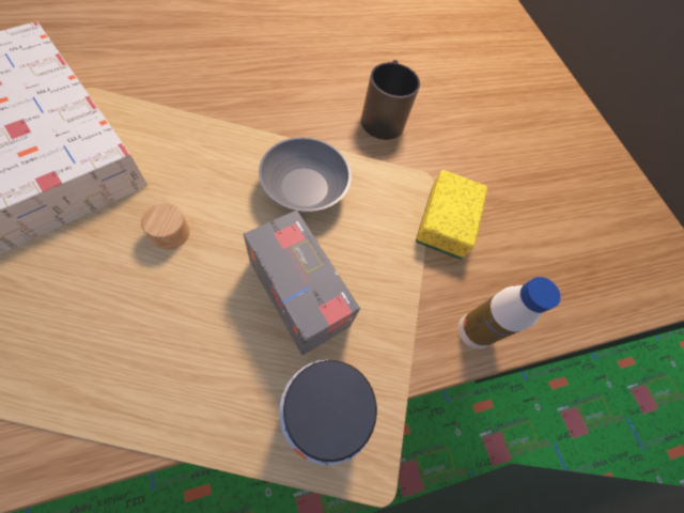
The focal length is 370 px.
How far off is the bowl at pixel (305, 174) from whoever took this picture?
I'd say 50.6 centimeters.
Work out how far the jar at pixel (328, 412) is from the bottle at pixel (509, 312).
Estimated: 19.2 centimeters.
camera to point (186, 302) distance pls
About 41.3 centimeters.
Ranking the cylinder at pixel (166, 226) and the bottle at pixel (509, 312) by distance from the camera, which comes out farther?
The cylinder is the farther one.
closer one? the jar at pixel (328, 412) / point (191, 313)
the jar at pixel (328, 412)
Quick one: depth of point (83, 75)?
54.1 centimeters, roughly.
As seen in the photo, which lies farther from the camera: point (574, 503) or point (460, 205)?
Point (574, 503) lies farther out.
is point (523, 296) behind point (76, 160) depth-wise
No
